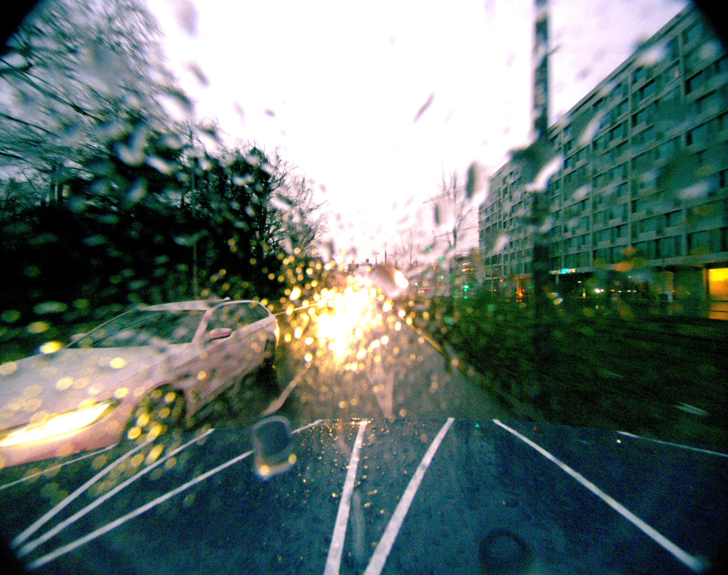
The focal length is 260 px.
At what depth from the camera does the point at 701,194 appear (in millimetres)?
26778

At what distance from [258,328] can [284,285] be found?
24.2 metres

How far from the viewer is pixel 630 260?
34083mm

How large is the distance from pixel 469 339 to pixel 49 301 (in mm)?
12083

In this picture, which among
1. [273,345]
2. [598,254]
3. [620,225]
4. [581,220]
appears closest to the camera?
[273,345]

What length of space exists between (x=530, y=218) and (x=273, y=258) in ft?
181

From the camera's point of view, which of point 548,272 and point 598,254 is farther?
point 548,272

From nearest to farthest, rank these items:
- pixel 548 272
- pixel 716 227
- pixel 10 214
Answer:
pixel 10 214
pixel 716 227
pixel 548 272

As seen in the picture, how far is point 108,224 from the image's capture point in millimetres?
8957

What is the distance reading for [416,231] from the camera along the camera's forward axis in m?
20.0

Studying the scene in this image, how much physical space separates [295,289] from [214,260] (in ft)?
47.2

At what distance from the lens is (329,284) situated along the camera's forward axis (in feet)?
180

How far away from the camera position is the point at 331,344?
8.00 metres

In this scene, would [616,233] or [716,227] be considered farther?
[616,233]

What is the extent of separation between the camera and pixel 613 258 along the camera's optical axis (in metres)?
36.9

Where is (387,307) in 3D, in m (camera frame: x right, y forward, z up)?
(1.96, 22.41, -1.48)

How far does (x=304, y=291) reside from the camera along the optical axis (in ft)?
112

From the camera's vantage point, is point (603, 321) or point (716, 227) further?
point (716, 227)

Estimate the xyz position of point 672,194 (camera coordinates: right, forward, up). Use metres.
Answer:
(35.18, 29.29, 10.96)

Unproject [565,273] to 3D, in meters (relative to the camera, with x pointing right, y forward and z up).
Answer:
(37.20, 47.49, 3.09)

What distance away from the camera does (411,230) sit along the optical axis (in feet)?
65.9

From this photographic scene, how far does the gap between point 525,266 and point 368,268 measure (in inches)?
1375

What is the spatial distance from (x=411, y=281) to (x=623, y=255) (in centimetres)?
3581
